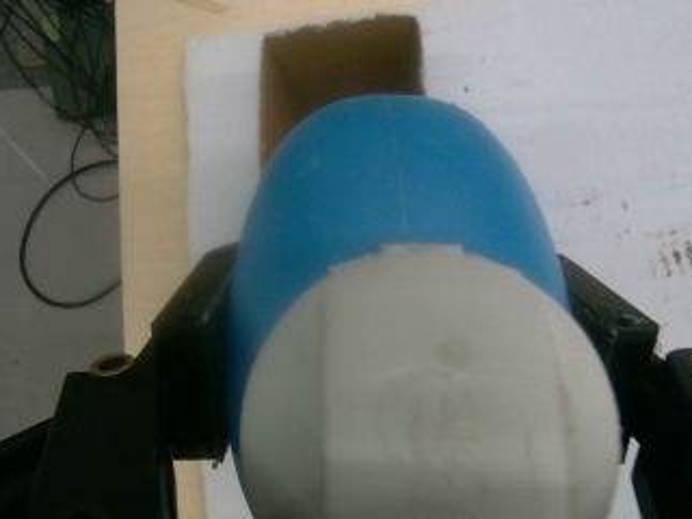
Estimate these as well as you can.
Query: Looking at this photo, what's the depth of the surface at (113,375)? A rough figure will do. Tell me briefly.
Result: Depth: 68 mm.
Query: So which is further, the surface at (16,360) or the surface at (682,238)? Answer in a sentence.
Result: The surface at (16,360) is farther.
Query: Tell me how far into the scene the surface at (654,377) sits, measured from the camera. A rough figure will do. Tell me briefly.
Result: Close to 76 mm.
